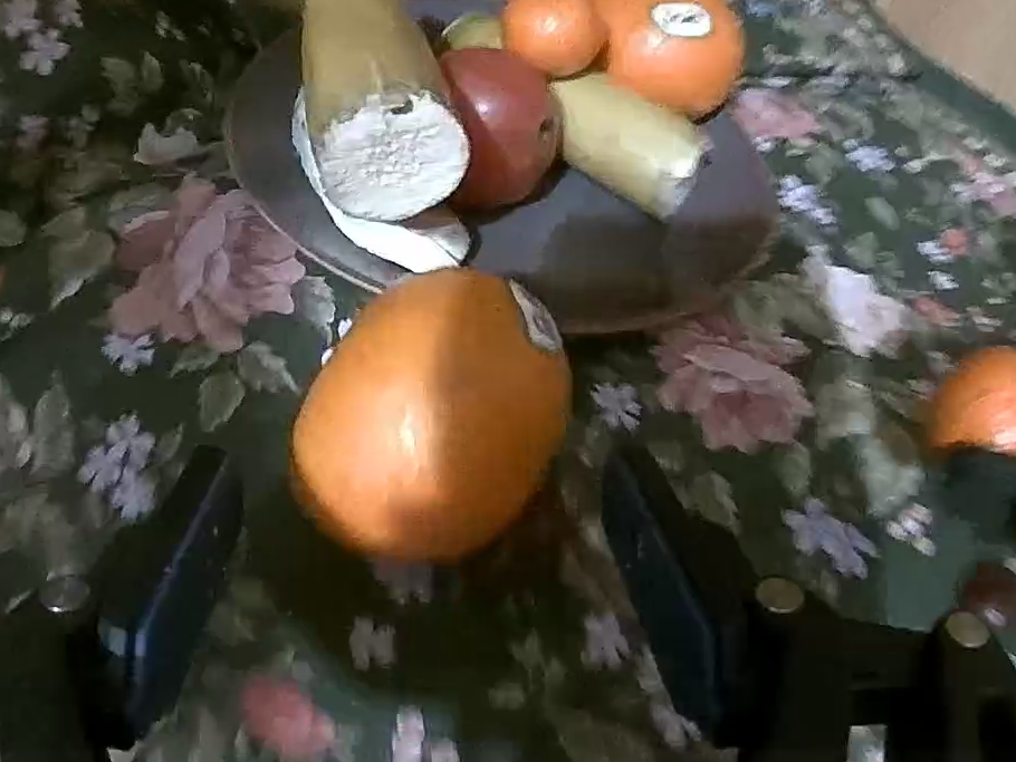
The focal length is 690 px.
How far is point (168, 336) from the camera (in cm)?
18.3
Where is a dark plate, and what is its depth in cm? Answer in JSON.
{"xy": [612, 270], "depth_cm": 20.6}
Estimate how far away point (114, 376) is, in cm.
17.2
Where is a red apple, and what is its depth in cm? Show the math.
Position in the image: (507, 108)
Endpoints: (498, 50), (508, 204)
Span in pixels = √((508 − 498)² + (204 − 50)²) = 154 px
True span ≈ 4.7 cm
Distance from the camera = focal length × true span ÷ span in pixels = 690 × 4.7 ÷ 154 = 21.1 cm
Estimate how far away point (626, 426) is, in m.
0.177
